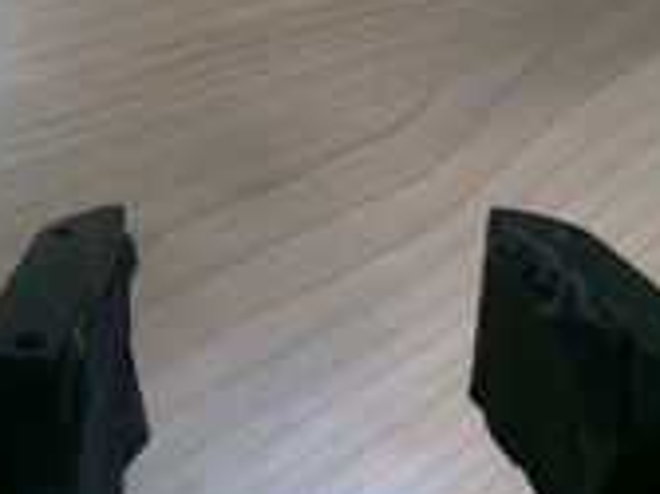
> I need to know which is nearer the camera, pixel (318, 247) or pixel (578, 432).
Pixel (578, 432)
> I need to know which is nearer the camera, pixel (531, 239) or pixel (389, 401).
Pixel (531, 239)
> Pixel (571, 187) closer than 10 cm to the lens?
No
> From this vantage point, how far off is pixel (464, 124)? I need it in centimeters.
16.4 cm
